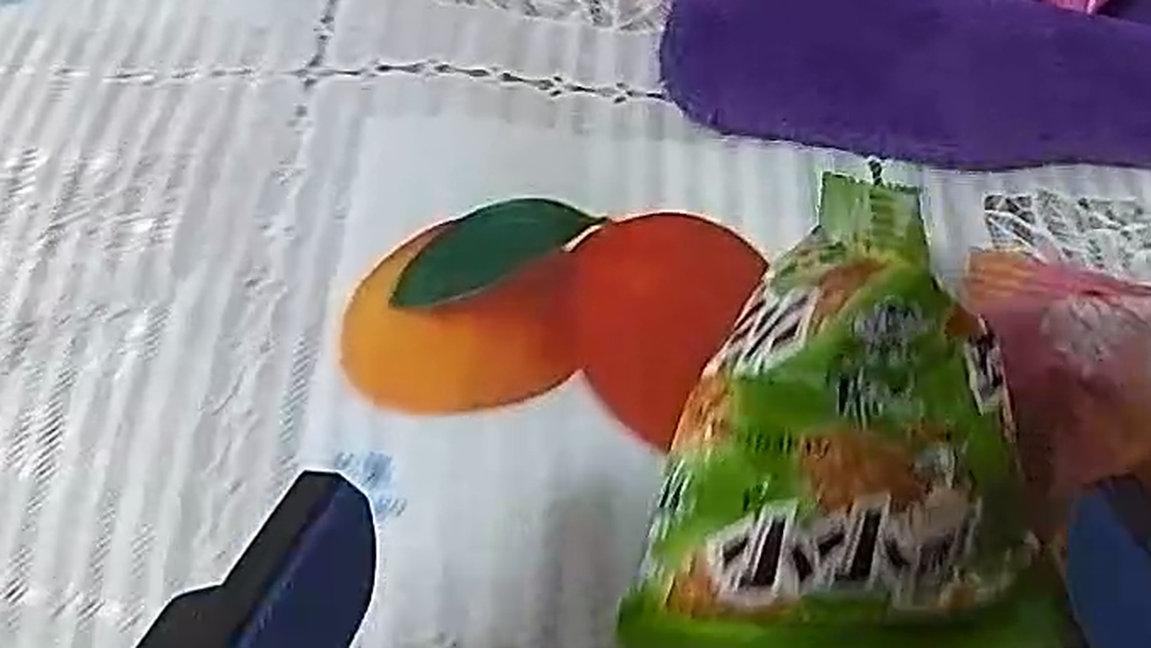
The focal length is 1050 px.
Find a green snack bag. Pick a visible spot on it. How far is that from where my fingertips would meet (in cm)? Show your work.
Where the fingertips would meet: pixel (720, 482), depth ~ 13.1 cm
Green snack bag: pixel (839, 528), depth ~ 14.1 cm
Ahead = object depth - fingertip depth = 14.1 - 13.1 = 1.0 cm
Right of the fingertips ~ 1.7 cm
Down from the fingertips ~ 1.0 cm
Distance = sqrt(ahead**2 + right**2 + down**2) = sqrt(1.0**2 + 1.7**2 + 1.0**2) = 2.2 cm
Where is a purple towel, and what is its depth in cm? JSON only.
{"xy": [848, 0], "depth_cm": 20.3}
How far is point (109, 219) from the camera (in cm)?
18.6
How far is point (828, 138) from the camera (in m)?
0.22
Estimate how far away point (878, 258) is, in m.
0.14
